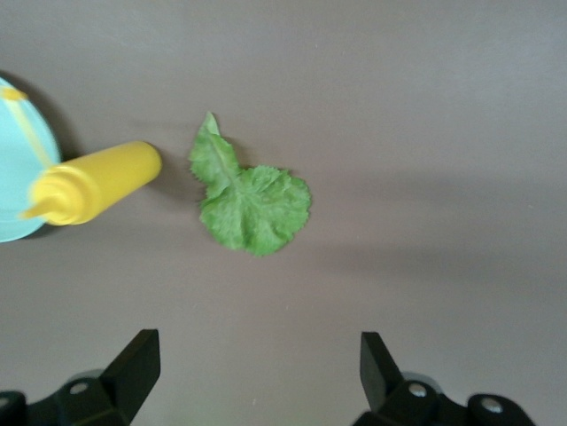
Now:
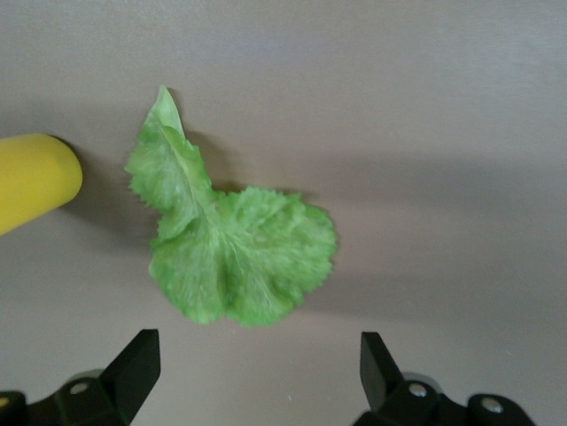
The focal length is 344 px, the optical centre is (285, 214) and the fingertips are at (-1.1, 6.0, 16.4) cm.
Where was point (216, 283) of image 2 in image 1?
[240, 225]
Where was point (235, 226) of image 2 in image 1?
[251, 189]
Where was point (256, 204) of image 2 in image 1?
[263, 175]
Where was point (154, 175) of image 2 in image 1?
[204, 162]
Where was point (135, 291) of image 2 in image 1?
[190, 235]
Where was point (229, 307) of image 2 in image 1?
[247, 243]
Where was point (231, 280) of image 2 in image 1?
[248, 225]
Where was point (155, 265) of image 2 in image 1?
[204, 215]
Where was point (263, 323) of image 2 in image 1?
[268, 251]
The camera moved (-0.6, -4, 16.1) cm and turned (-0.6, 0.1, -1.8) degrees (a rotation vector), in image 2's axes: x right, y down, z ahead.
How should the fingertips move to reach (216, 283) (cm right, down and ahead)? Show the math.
In image 1: (240, 225)
Lens distortion: small
Corrected for the turn = (240, 225) rotated by (0.6, -0.1, 1.8) degrees = (239, 220)
Disparity in y = 220 − 283 = -63 px
Pixels from centre = 220 − 214 = 6 px
Depth = (focal length × move down − pixels from centre × move ahead) / disparity = (344 × (-4) − 6 × 16.1) / (-63) = (-1376 − 96.6) / (-63) = -1472.6 / (-63) = 23.4 cm
Right of the camera = (x − centre x) × depth / focal length = (216 − 285) × 23.4 / 344 = -4.7 cm
Down from the camera = (y − centre y) × depth / focal length = (283 − 214) × 23.4 / 344 = 4.7 cm
From the fingertips = (right, down, depth) − fingertips = (-4.7, 4.7, 23.4) − (-1.1, 6.0, 16.4) = (-3.6, -1.3, 7.0) cm
Would the fingertips close on that exact spot? no
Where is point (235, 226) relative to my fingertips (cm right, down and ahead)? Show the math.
In image 1: (251, 189)
Lens distortion: small
Corrected for the turn = (251, 189) rotated by (0.6, -0.1, 1.8) degrees = (251, 184)
Disparity in y = 184 − 226 = -42 px
Pixels from centre = 184 − 214 = -30 px
Depth = (focal length × move down − pixels from centre × move ahead) / disparity = (344 × (-4) − (-30) × 16.1) / (-42) = (-1376 − (-483)) / (-42) = -893 / (-42) = 21.3 cm
Right of the camera = (x − centre x) × depth / focal length = (235 − 285) × 21.3 / 344 = -3.1 cm
Down from the camera = (y − centre y) × depth / focal length = (226 − 214) × 21.3 / 344 = 0.7 cm
From the fingertips = (right, down, depth) − fingertips = (-3.1, 0.7, 21.3) − (-1.1, 6.0, 16.4) = (-2.0, -5.3, 4.9) cm
Would the fingertips close on that exact spot? no
